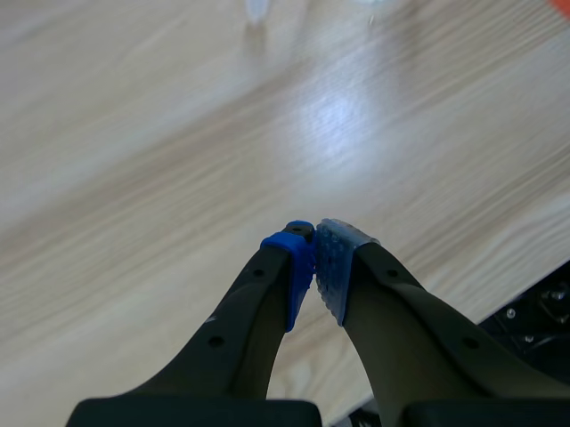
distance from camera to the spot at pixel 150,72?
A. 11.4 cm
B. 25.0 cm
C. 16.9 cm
B. 25.0 cm
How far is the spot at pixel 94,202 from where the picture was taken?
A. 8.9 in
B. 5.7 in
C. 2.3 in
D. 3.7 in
A. 8.9 in
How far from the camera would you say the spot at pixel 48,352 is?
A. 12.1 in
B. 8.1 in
B. 8.1 in
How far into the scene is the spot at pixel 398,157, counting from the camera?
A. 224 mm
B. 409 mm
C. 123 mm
A. 224 mm
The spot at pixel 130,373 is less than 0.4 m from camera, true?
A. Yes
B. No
A. Yes
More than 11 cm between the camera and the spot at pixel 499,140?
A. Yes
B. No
A. Yes
